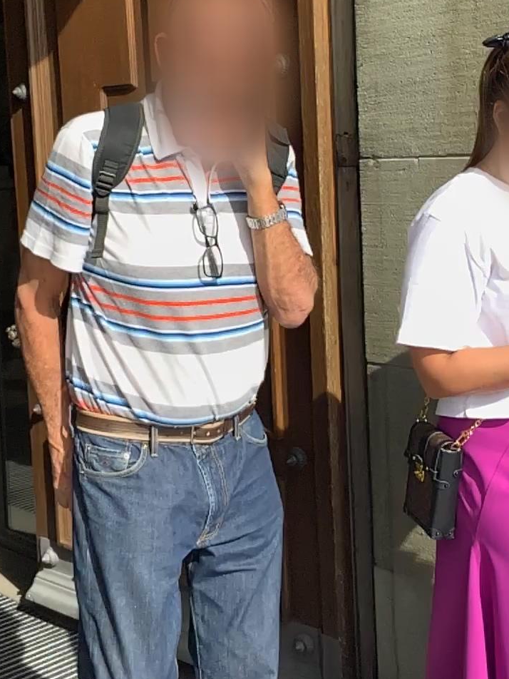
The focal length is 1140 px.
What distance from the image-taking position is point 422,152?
263 cm

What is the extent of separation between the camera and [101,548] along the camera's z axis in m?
2.00

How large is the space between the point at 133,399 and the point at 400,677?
1.29 meters

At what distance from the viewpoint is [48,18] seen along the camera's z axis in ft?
11.3

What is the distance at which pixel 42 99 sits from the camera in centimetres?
347

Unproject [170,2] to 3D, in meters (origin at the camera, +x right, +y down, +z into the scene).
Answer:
(-0.23, -0.92, 3.06)

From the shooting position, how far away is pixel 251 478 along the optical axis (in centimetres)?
219

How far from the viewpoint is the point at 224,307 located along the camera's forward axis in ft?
6.56

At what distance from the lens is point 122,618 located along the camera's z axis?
1983 mm

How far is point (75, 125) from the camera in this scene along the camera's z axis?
1.89 meters

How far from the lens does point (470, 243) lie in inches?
77.4

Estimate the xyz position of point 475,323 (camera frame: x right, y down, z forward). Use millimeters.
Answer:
(382, -28, 1990)

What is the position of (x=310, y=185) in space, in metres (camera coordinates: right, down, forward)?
(0.14, -0.39, 2.83)
